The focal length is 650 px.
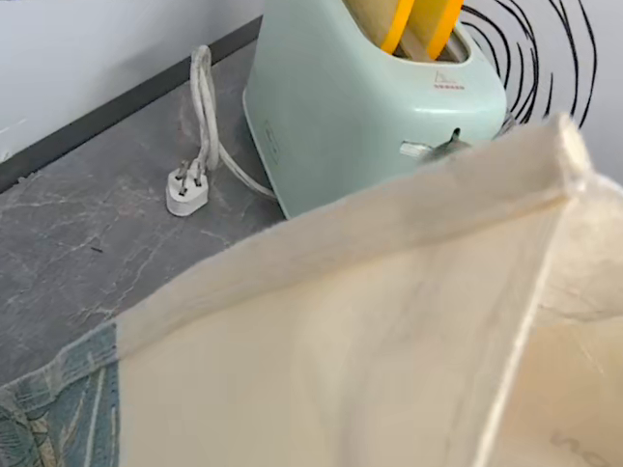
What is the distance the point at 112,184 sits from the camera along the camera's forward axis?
517 millimetres

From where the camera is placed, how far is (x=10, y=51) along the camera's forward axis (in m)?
0.485

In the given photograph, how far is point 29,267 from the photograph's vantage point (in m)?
0.450

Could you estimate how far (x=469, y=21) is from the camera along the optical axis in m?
0.698

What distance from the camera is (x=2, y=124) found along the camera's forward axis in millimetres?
510

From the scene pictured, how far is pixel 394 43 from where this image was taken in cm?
45.6

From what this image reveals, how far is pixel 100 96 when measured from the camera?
58.8 centimetres

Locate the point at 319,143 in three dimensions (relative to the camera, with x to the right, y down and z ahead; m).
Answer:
(0.008, -0.061, 0.475)

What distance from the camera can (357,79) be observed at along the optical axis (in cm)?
42.3

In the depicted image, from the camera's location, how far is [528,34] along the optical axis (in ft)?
2.198
